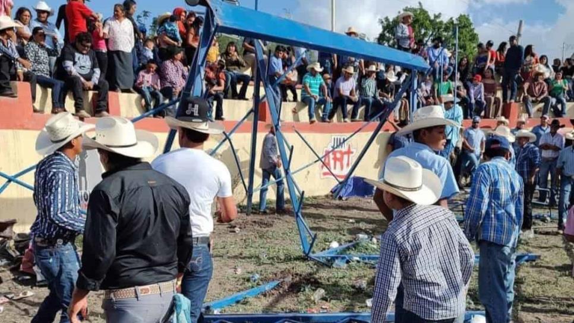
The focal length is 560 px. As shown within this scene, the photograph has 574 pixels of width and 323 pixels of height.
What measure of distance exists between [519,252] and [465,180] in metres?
7.45

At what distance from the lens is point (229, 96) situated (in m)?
13.3

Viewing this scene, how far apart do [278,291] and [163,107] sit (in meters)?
2.45

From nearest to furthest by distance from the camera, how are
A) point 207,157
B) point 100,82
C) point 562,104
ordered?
point 207,157 → point 100,82 → point 562,104

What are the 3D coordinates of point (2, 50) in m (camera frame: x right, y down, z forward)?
(-4.11, -1.60, 8.08)

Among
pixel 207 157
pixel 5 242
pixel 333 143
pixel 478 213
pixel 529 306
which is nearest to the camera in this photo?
pixel 207 157

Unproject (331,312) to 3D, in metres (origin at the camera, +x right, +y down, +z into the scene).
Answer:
(0.45, 1.53, 5.67)

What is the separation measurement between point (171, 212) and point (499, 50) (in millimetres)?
19433

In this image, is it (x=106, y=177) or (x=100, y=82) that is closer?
(x=106, y=177)

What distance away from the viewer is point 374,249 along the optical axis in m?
8.17

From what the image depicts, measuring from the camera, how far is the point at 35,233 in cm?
363

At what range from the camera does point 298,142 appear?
13.6 metres

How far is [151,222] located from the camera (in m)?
2.79

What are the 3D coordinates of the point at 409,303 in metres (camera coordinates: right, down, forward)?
(0.65, 0.76, 3.00)

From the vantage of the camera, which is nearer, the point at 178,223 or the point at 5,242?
the point at 178,223

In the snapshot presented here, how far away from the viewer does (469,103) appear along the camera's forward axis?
57.5 ft

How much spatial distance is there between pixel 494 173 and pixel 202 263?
2.39 metres

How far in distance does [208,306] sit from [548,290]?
13.0 feet

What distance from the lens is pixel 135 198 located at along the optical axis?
2.72 metres

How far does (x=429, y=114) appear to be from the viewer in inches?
174

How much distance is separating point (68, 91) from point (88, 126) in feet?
19.6

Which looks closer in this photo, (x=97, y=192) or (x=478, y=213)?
(x=97, y=192)

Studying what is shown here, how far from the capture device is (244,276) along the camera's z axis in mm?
6832
